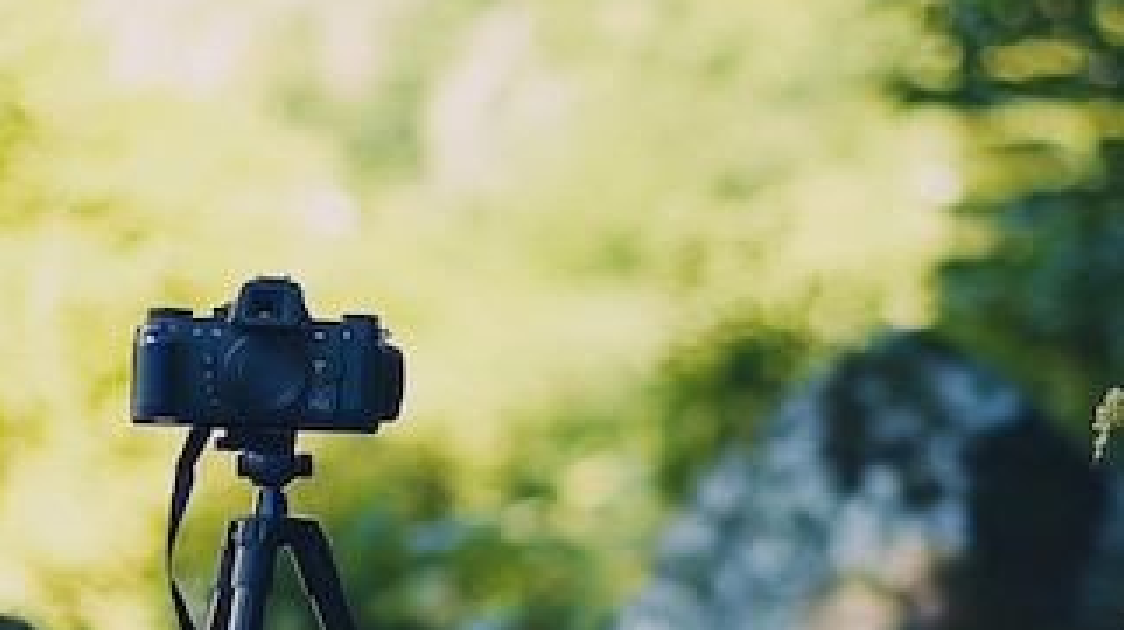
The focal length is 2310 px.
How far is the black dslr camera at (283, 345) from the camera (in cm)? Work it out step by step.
Endpoints: (130, 352), (404, 360)
Physical span ≈ 34.9 cm
Span in pixels = √((404 - 130)² + (360 - 352)²) = 274 px
Distance from the camera = focal length · physical span / span in pixels = 2310 · 34.9 / 274 = 294.2 cm
